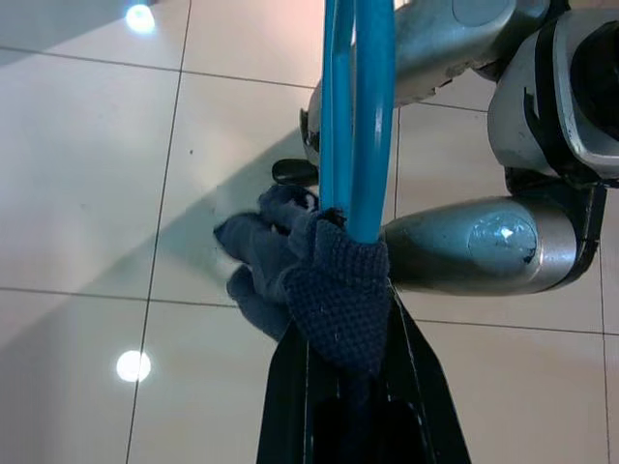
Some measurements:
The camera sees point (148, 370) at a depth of 73.5 centimeters.
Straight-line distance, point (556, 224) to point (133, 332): 71.4 centimeters.
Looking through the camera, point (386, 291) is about 7.6 centimeters away.
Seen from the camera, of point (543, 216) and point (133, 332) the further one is point (133, 332).
